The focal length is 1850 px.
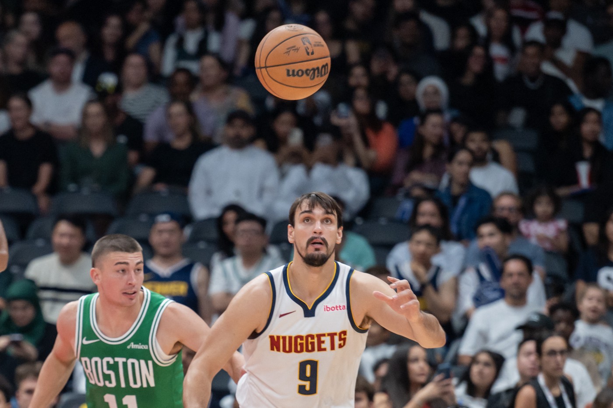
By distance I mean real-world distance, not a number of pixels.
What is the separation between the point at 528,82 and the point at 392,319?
42.3 ft

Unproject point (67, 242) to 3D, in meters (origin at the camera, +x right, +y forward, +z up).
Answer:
(-2.30, 17.83, -0.37)

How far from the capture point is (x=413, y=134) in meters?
21.8

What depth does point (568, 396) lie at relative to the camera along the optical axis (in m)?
14.5

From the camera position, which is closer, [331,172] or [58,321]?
[58,321]

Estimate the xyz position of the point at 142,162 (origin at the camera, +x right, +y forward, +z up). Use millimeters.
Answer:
(-1987, 22469, 509)

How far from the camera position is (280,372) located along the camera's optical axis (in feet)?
33.3

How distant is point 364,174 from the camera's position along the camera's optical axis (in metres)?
20.7

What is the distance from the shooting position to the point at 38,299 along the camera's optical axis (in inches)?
683

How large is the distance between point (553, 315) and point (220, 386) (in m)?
3.13

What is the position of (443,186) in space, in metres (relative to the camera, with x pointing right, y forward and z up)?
(1.50, 20.22, 0.19)

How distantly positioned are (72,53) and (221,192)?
3247 mm

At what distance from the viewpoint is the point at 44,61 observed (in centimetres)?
2462

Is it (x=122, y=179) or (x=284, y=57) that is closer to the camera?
(x=284, y=57)

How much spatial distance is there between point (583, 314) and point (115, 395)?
6924mm

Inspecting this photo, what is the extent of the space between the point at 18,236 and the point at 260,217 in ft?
11.2

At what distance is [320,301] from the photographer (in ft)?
33.7

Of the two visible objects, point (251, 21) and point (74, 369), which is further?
point (251, 21)

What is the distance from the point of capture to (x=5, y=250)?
10383 millimetres

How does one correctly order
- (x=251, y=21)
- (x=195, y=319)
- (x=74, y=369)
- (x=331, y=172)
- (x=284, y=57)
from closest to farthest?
1. (x=195, y=319)
2. (x=284, y=57)
3. (x=74, y=369)
4. (x=331, y=172)
5. (x=251, y=21)

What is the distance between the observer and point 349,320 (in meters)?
10.2

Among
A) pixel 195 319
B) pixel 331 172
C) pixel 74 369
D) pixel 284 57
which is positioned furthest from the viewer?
pixel 331 172

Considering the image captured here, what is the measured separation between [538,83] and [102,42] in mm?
6010
